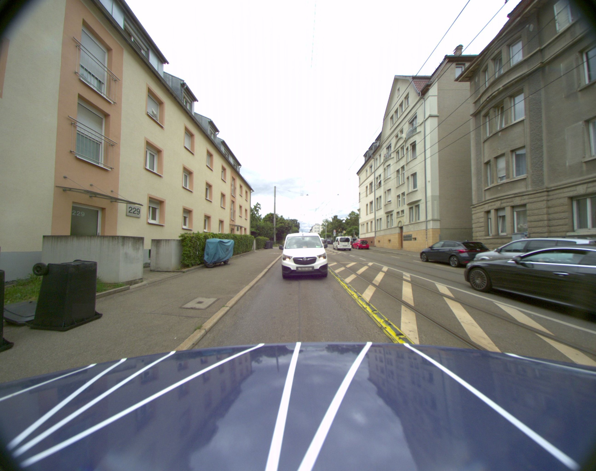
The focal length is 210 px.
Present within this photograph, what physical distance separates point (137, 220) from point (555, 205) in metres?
19.8

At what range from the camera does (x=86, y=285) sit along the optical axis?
3448mm

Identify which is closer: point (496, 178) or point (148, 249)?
point (148, 249)

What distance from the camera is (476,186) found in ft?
48.8

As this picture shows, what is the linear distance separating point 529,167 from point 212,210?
2060cm

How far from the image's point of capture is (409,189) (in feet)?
74.9

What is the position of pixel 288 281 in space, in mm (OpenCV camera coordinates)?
(-407, 1704, 8261)

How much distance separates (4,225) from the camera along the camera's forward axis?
5.23m

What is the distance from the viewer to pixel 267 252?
21.7 metres

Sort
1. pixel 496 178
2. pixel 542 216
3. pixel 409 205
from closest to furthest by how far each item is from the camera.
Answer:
pixel 542 216 → pixel 496 178 → pixel 409 205

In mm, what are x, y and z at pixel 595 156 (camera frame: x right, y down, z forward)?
(12913, -3524, 9132)

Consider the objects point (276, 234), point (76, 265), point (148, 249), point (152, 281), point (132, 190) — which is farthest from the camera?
point (276, 234)

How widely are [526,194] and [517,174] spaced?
1.75 m

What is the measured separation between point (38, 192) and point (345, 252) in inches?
912

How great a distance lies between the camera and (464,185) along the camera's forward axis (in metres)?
19.1

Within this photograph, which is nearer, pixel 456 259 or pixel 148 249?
pixel 148 249

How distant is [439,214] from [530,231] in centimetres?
819

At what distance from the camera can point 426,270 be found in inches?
433

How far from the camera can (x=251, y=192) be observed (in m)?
31.1

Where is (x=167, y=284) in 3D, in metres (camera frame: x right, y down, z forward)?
(-4.28, 1.53, 6.83)

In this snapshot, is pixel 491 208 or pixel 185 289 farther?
pixel 491 208

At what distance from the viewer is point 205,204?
53.2 feet

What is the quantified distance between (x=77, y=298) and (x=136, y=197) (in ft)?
25.0
